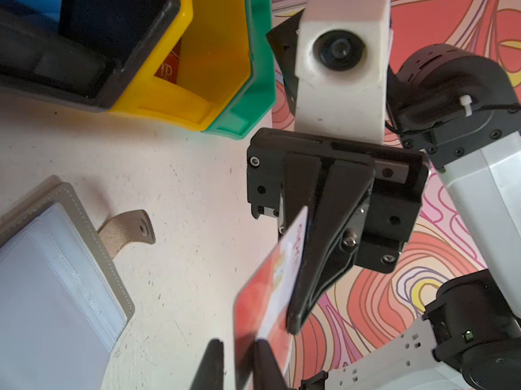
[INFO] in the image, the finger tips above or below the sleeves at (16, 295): Below.
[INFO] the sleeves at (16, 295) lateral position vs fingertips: Left by 10cm.
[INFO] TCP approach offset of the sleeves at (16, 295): 4cm.
